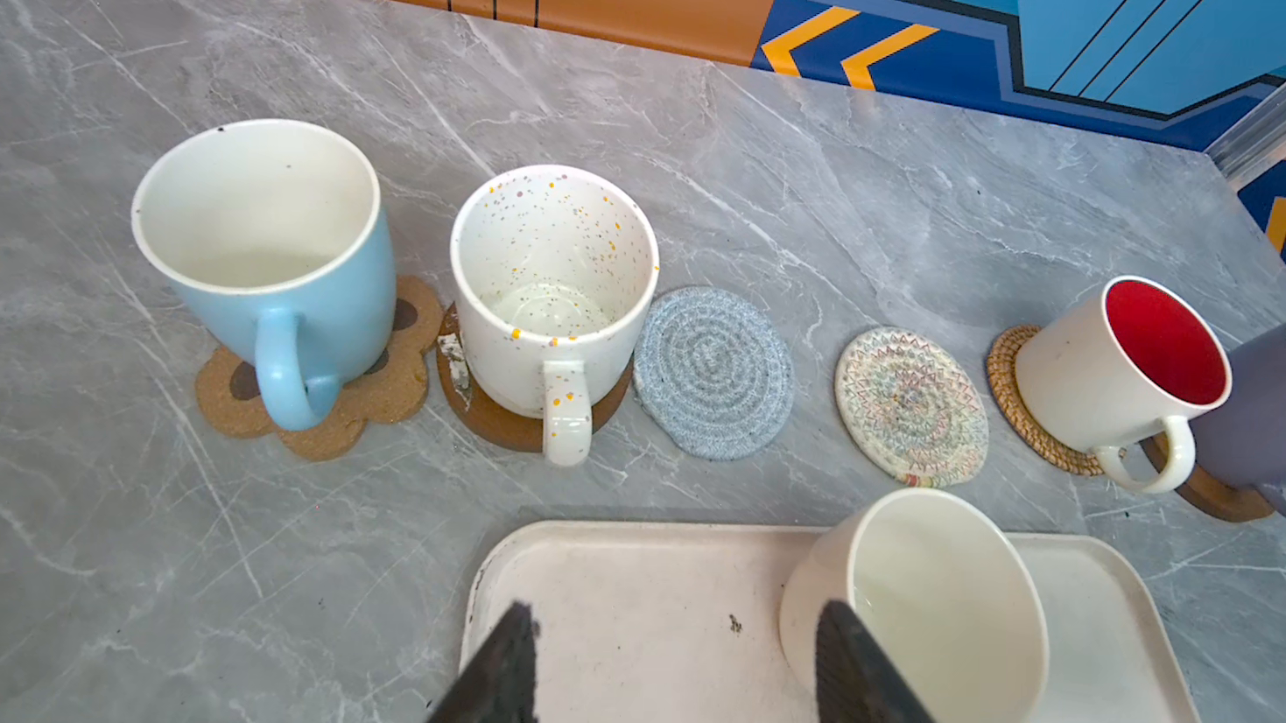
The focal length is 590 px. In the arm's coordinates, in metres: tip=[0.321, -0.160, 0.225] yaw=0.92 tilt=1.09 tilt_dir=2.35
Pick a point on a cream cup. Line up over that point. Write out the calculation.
Cream cup: at (932, 614)
Spot straight below the gripper: (549, 707)
Error right in the image ≈ 0.165 m
Error up in the image ≈ 0.031 m
Image right, in the arm's axes = (cos(yaw), sin(yaw)) = (cos(0.92), sin(0.92)) = (0.606, 0.796)
Image up, in the arm's axes = (-sin(yaw), cos(yaw)) = (-0.796, 0.606)
Move = error right · image right + error up · image up = 0.165 · (0.606, 0.796) + 0.031 · (-0.796, 0.606) = (0.075, 0.150) m
Goal = tip + move = (0.321, -0.160) + (0.075, 0.150) = (0.396, -0.010) m
Distance to move = √(0.075² + 0.150²) = 0.168 m
Lined up already (within 0.02 m)? 0.168 ≥ 0.02, so no
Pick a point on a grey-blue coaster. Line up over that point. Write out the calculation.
Grey-blue coaster: at (713, 374)
Spot straight below the gripper: (549, 707)
Error right in the image ≈ 0.079 m
Error up in the image ≈ 0.159 m
Image right, in the arm's axes = (cos(yaw), sin(yaw)) = (cos(0.92), sin(0.92)) = (0.606, 0.796)
Image up, in the arm's axes = (-sin(yaw), cos(yaw)) = (-0.796, 0.606)
Move = error right · image right + error up · image up = 0.079 · (0.606, 0.796) + 0.159 · (-0.796, 0.606) = (-0.079, 0.159) m
Goal = tip + move = (0.321, -0.160) + (-0.079, 0.159) = (0.242, -0.001) m
Distance to move = √((-0.079)² + 0.159²) = 0.178 m
Lined up already (within 0.02 m)? 0.178 ≥ 0.02, so no
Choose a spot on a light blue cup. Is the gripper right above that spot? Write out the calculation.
Light blue cup: at (277, 251)
Spot straight below the gripper: (549, 707)
Error right in the image ≈ -0.155 m
Error up in the image ≈ 0.172 m
Image right, in the arm's axes = (cos(yaw), sin(yaw)) = (cos(0.92), sin(0.92)) = (0.606, 0.796)
Image up, in the arm's axes = (-sin(yaw), cos(yaw)) = (-0.796, 0.606)
Move = error right · image right + error up · image up = -0.155 · (0.606, 0.796) + 0.172 · (-0.796, 0.606) = (-0.231, -0.019) m
Goal = tip + move = (0.321, -0.160) + (-0.231, -0.019) = (0.090, -0.179) m
Distance to move = √((-0.231)² + (-0.019)²) = 0.232 m
Lined up (within 0.02 m)? 0.232 ≥ 0.02, so no
